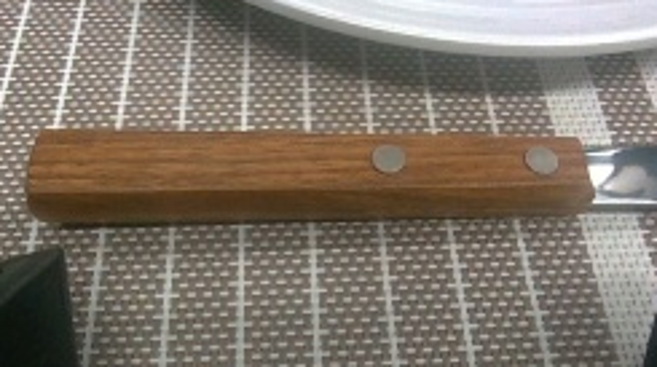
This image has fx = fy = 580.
<question>Which side of the wooden handle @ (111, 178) do I nudge, left or right, so it ends up closer to the middle of the image?</question>
<answer>left</answer>
<question>Moving the wooden handle away from the photo's centre by pulling: which side is the puller on, right or left?</question>
<answer>left</answer>
